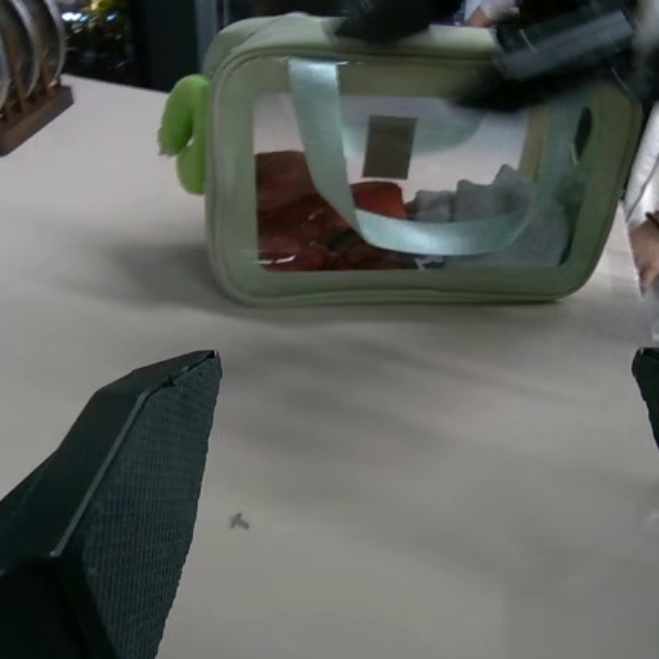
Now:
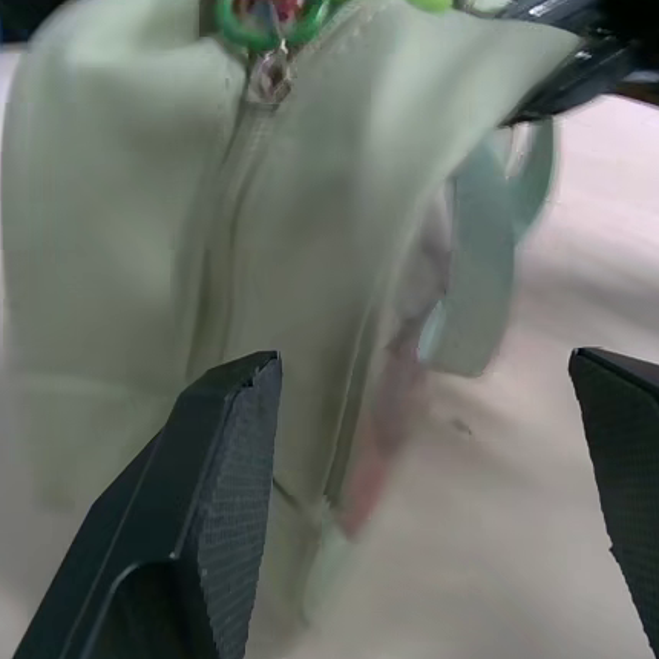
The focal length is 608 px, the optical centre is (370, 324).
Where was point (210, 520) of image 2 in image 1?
on the gripper
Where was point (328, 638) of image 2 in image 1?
out of view
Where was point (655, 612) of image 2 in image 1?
on the gripper
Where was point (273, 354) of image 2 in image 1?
on the gripper
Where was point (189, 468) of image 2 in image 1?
on the gripper
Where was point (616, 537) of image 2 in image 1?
on the gripper
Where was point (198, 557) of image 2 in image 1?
on the gripper
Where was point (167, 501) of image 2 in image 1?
on the gripper
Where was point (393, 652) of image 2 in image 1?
out of view
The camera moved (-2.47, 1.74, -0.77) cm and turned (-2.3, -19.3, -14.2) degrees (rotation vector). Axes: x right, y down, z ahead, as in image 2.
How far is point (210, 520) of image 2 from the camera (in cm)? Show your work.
Match in image 1: it moves with the camera, so can't triangulate
Depth ≈ 6.4 cm
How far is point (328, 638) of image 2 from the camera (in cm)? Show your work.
Match in image 1: out of view, so can't triangulate
Depth ≈ 17.8 cm
